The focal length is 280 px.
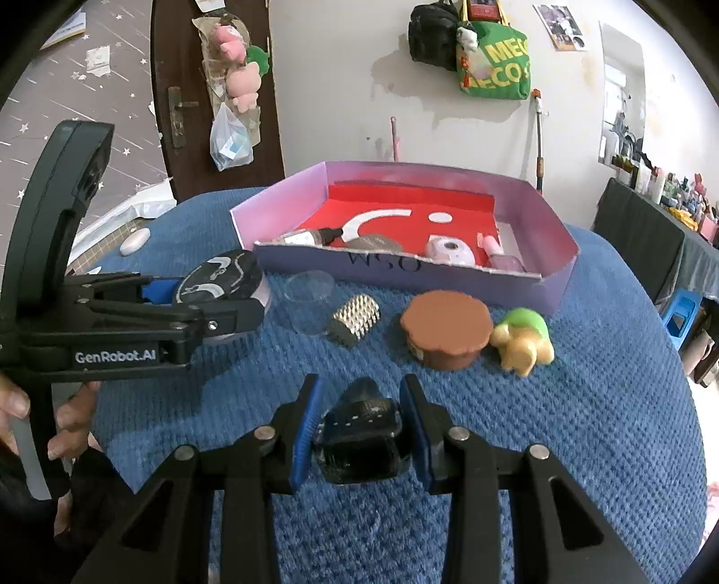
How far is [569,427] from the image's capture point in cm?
12.4

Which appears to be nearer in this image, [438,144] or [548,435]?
[548,435]

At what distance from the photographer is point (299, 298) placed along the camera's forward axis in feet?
0.61

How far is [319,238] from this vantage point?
278mm

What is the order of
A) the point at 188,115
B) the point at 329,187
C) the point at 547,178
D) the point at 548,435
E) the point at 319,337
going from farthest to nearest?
the point at 547,178 > the point at 188,115 > the point at 329,187 > the point at 319,337 > the point at 548,435

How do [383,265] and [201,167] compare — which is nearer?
[383,265]

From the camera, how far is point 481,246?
283 millimetres

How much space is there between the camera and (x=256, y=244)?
238mm

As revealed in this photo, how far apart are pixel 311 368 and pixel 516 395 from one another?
5.34 inches

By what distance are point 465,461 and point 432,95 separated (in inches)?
56.10

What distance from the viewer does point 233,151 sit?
874mm

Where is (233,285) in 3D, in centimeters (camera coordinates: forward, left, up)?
(14.5, 7.2, 1.5)

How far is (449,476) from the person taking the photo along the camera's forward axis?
64 mm

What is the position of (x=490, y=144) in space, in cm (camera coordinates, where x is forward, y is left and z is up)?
(103.6, -62.6, 80.1)

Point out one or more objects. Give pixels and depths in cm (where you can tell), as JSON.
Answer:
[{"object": "brown case", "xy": [375, 243]}, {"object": "dark nail polish bottle", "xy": [362, 431], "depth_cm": 9.0}, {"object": "clear cup", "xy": [310, 297]}, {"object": "pink bottle", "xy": [499, 256], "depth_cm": 23.4}, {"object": "box", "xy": [405, 270], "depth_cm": 21.3}, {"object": "white mouse", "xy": [135, 241], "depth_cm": 37.8}]

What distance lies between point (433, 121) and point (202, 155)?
41.13 inches

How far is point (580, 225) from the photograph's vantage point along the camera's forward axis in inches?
42.62

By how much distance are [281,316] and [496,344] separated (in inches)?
6.50
